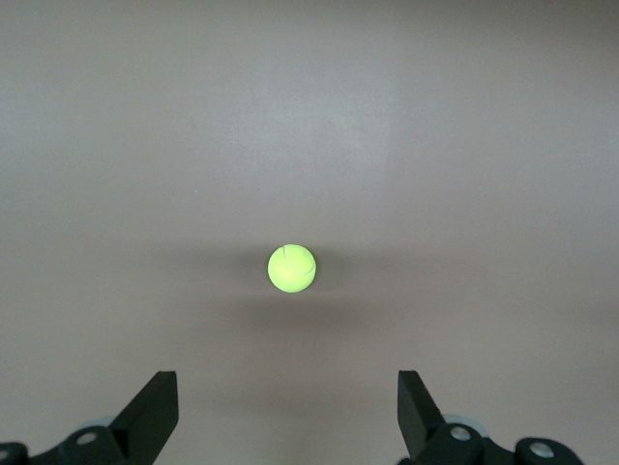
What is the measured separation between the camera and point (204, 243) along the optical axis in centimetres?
54.3

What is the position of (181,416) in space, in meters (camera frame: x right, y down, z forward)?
(-0.206, 0.281, 0.584)

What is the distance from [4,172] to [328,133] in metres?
0.459

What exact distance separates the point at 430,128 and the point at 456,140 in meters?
0.041

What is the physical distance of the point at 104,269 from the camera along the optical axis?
54.8 centimetres

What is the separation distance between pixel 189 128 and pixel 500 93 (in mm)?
430

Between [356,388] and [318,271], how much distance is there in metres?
0.196

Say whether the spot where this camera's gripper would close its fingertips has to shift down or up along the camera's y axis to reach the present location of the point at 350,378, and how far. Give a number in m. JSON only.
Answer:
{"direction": "down", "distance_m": 0.156}

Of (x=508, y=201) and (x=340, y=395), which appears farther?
(x=340, y=395)

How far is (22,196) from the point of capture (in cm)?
52.9

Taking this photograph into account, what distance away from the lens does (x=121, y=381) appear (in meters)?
0.577

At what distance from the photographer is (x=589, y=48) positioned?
501mm

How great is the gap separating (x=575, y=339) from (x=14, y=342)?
0.857 m

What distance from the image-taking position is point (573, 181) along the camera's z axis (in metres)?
0.530

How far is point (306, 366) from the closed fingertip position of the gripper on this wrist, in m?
0.433

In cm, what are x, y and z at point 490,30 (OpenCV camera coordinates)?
(23.8, -27.5, 49.6)

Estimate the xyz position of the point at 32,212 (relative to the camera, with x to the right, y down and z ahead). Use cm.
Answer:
(-40.2, -3.5, 53.4)

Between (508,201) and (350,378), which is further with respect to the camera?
(350,378)

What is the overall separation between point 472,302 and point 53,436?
2.249 feet

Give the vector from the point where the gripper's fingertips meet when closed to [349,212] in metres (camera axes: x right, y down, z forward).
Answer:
(0.063, -0.096, 0.372)

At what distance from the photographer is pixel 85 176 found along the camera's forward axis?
1.724ft

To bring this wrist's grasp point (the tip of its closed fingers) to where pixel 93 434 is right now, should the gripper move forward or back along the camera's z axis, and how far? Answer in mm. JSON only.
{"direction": "back", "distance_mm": 60}

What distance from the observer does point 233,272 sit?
55.1cm

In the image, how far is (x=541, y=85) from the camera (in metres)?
0.508
